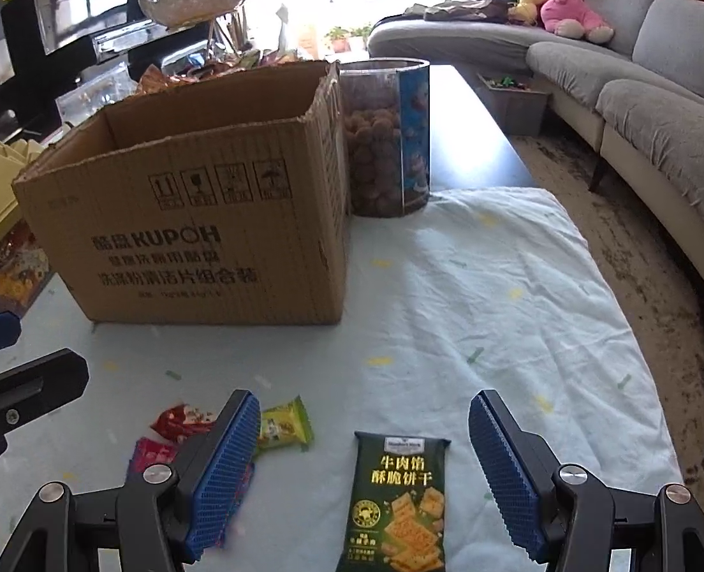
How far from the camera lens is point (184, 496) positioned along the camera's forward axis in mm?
70

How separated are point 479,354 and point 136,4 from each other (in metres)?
2.764

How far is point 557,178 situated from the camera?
1190mm

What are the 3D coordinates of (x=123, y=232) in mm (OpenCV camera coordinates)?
(-147, -34, 221)

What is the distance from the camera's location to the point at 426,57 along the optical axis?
155.8cm

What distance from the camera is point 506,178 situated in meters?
0.420

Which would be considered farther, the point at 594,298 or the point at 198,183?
the point at 594,298

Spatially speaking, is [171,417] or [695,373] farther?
[695,373]

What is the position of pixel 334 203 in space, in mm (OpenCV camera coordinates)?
(-11, -51, 239)

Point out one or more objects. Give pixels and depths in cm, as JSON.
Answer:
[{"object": "dark green cracker pack", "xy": [399, 513], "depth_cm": 16.6}]

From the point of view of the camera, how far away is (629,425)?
0.185 m

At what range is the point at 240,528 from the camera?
0.566 feet

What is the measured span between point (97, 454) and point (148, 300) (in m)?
0.120

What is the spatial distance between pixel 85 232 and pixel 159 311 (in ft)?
0.279

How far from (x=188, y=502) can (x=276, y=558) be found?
0.128 metres

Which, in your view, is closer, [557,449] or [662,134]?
[557,449]

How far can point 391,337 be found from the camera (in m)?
0.262

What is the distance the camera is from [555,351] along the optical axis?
23.6cm
